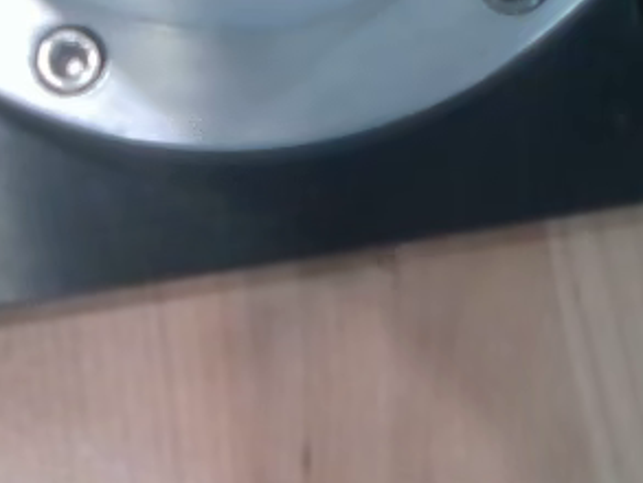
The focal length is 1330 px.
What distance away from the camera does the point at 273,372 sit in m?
0.17

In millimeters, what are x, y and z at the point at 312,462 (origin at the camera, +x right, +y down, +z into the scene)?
(-1, 28, 169)

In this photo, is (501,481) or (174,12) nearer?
(174,12)

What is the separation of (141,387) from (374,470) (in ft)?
0.10

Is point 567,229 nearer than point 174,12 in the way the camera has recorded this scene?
No

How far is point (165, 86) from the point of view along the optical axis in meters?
0.15

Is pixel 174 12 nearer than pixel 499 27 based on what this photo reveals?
Yes

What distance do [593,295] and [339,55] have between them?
0.159ft

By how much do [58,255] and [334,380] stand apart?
0.127 ft

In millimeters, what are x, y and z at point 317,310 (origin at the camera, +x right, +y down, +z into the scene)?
(-1, 9, 172)

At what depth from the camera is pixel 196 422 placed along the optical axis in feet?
0.56

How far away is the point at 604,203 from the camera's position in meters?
0.17

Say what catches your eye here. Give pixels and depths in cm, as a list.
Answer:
- black arm base plate [260, 214]: 15.8 cm

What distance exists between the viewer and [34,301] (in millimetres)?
169

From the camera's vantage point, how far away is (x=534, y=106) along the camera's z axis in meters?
0.16

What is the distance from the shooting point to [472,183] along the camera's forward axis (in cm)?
16.5

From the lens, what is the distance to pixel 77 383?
172 mm
